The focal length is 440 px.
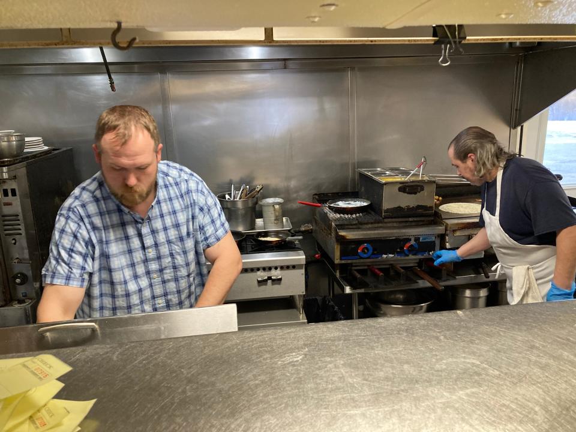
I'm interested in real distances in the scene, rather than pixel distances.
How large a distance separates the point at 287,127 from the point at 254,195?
0.64m

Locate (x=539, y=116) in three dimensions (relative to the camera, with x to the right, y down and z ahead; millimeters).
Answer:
(2077, -819, 3631)

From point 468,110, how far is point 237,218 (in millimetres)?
2054

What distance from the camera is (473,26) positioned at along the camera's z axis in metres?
1.32

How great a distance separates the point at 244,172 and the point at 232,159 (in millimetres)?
134

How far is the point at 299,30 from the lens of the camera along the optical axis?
4.08ft

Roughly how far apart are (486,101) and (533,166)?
1569 millimetres

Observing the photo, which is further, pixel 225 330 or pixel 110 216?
pixel 110 216

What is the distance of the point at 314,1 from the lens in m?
0.76

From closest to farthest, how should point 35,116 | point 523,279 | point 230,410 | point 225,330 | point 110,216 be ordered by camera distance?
point 230,410 → point 225,330 → point 110,216 → point 523,279 → point 35,116

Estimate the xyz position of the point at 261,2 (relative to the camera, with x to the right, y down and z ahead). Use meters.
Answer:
(-0.04, -0.36, 0.74)

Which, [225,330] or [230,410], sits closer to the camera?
[230,410]

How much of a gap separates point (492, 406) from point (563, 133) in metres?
3.83

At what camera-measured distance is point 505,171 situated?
2238mm

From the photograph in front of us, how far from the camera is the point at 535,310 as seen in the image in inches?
42.4

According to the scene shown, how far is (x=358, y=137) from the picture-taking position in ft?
11.2

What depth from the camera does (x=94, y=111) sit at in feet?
10.1

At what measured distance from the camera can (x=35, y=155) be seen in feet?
8.30

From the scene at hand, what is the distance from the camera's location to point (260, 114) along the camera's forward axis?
327cm

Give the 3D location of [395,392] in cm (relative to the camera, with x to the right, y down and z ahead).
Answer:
(19, 32, 80)

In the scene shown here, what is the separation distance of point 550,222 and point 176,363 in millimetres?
1840

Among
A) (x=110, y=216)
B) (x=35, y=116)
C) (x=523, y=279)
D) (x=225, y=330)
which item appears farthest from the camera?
(x=35, y=116)
